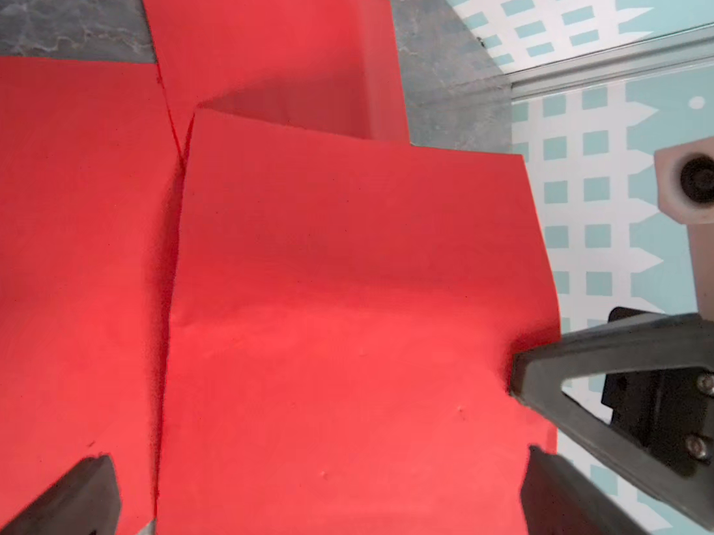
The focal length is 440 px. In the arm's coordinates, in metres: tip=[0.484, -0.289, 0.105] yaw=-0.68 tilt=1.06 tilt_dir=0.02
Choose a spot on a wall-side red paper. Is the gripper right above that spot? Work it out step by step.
Wall-side red paper: pixel (365, 286)
Where the gripper would land: (110, 422)
Gap right in the picture ≈ 0.061 m
Gap up in the picture ≈ 0.042 m
Picture right, in the arm's axes = (cos(yaw), sin(yaw)) = (cos(-0.68), sin(-0.68)) = (0.778, -0.629)
Picture up, in the arm's axes = (-sin(yaw), cos(yaw)) = (0.629, 0.778)
Move = gap right × picture right + gap up × picture up = 0.061 × (0.778, -0.629) + 0.042 × (0.629, 0.778) = (0.074, -0.006) m
Target = tip + move = (0.484, -0.289) + (0.074, -0.006) = (0.558, -0.295) m
Length of the move = √(0.074² + (-0.006)²) = 0.074 m
Lined up (within 0.02 m)? 0.074 ≥ 0.02, so no
